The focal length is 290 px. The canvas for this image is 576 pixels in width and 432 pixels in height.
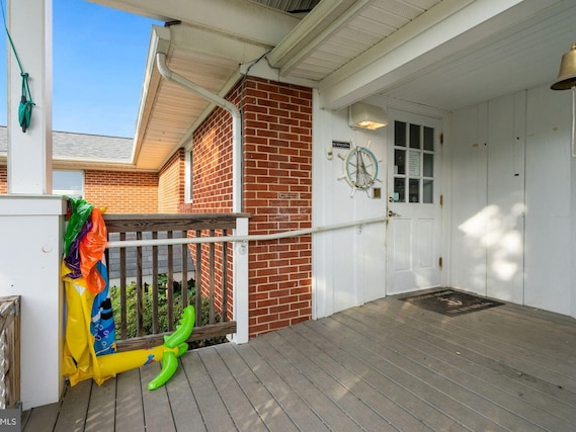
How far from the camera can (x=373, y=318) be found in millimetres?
2946

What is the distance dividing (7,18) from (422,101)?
395 centimetres

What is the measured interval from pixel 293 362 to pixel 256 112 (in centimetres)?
209

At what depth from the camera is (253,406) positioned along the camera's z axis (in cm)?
165

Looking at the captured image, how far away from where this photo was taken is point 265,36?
2.56m

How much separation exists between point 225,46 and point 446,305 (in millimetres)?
3483

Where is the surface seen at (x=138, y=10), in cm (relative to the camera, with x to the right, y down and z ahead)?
(-113, -154, 213)

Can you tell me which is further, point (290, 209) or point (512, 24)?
point (290, 209)

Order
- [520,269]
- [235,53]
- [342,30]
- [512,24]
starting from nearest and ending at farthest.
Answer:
1. [512,24]
2. [342,30]
3. [235,53]
4. [520,269]

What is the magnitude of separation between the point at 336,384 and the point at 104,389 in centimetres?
147

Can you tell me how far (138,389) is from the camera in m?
1.80

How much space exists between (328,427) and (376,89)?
2396 millimetres

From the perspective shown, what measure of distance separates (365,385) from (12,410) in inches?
75.4

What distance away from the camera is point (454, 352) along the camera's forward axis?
227cm

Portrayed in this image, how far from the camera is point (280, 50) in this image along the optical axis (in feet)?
7.88

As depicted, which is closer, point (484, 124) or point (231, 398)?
point (231, 398)

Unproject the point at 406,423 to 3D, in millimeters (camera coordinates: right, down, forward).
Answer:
(604, 1065, 1525)

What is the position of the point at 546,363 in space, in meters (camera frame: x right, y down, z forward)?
(1.78, 1.03, 2.11)

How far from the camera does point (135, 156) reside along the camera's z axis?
21.7 feet

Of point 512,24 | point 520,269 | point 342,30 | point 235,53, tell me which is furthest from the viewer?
point 520,269

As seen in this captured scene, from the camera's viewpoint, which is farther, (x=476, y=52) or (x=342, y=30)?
(x=476, y=52)

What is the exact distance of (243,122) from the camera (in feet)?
8.55

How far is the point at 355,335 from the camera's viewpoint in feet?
8.44
